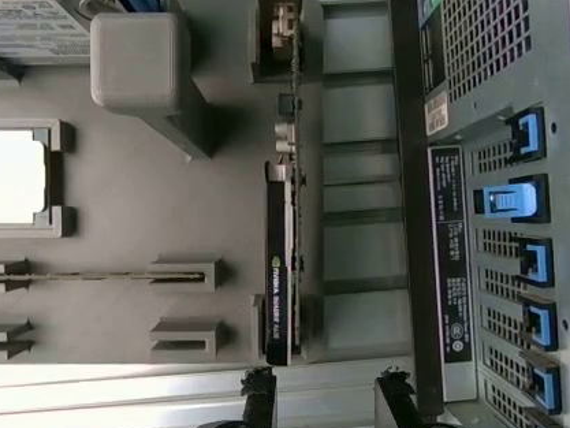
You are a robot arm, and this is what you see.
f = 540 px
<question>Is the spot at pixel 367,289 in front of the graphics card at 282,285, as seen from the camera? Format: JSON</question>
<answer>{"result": false}</answer>
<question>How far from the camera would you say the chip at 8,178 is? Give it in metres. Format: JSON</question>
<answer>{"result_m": 0.292}</answer>
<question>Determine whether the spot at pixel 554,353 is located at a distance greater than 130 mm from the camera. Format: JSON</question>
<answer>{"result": true}</answer>
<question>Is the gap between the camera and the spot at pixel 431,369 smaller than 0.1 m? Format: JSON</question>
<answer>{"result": false}</answer>
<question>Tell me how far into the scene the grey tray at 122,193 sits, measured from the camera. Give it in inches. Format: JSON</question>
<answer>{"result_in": 12.1}</answer>
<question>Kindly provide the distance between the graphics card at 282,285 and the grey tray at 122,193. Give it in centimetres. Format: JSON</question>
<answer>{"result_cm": 12.5}</answer>
